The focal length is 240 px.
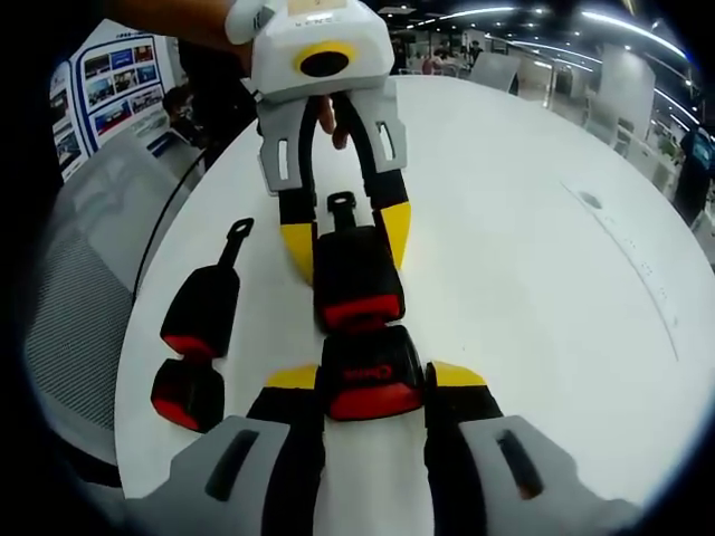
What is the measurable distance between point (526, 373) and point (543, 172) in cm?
30.6

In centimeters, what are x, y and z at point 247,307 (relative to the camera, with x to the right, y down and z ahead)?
(-8.9, 3.4, 16.2)

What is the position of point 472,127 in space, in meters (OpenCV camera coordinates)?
(0.209, -0.266, 0.374)

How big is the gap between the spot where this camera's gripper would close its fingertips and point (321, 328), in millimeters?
43

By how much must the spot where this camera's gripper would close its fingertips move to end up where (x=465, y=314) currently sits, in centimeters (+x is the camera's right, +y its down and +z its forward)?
(6.1, -2.9, 1.6)

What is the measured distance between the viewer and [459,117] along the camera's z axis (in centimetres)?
41.9

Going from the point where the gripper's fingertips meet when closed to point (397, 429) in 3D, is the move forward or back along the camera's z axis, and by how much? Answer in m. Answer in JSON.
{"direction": "back", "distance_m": 0.024}

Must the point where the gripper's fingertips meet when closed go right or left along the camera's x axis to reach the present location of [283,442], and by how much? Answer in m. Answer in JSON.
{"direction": "left", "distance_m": 0.027}

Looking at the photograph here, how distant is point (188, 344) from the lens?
115 millimetres

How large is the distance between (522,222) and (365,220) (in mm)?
155

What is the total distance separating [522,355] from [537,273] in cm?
7.5

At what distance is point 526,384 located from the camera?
0.103m

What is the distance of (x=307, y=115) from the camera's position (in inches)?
4.98

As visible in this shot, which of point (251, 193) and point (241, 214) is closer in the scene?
point (241, 214)

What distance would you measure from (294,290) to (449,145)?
1.020 feet

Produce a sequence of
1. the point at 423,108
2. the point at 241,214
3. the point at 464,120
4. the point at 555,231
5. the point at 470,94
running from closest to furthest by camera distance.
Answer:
the point at 555,231, the point at 241,214, the point at 464,120, the point at 423,108, the point at 470,94

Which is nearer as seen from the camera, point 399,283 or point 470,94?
point 399,283

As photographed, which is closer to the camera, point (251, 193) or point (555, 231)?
point (555, 231)

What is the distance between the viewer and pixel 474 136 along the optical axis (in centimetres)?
34.4

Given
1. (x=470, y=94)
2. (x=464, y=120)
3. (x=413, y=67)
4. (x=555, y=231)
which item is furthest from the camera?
(x=413, y=67)

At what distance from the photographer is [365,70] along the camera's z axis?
0.304ft

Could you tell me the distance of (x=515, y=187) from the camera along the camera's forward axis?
0.773 feet

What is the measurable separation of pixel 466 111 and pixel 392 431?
640mm

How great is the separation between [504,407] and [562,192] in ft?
0.953

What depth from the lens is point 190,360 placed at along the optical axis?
0.373ft

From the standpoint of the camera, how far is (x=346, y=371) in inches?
3.97

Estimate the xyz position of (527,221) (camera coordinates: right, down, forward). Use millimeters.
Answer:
(163, -42, 194)
